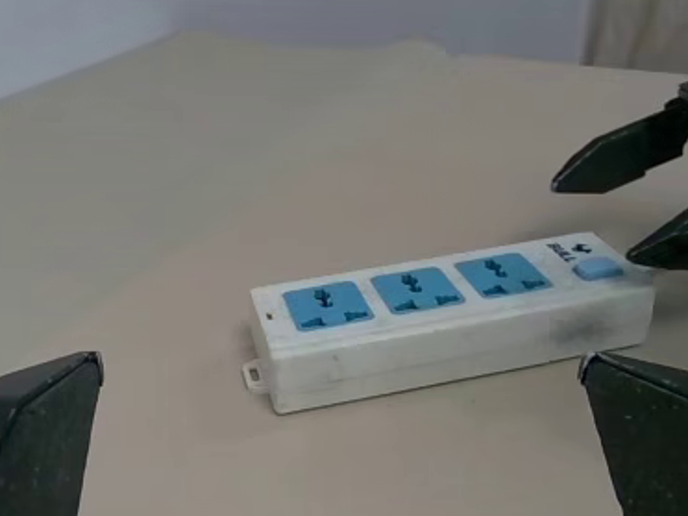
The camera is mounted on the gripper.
[request] Please determine how far apart pixel x=485, y=411 and pixel x=655, y=437 are.
A: 9 inches B: 4 inches
[reply] A: 9 inches
[request] Which would the camera see as farther away: pixel x=49, y=505 or pixel x=616, y=348?
A: pixel x=49, y=505 B: pixel x=616, y=348
[reply] B: pixel x=616, y=348
[request] Which is nearer to the camera, would you say: pixel x=485, y=411 or pixel x=6, y=502?
A: pixel x=485, y=411 B: pixel x=6, y=502
[reply] B: pixel x=6, y=502
[request] Distance of pixel x=478, y=341 from the lens?
A: 13 inches B: 3 inches C: 6 inches
[reply] A: 13 inches
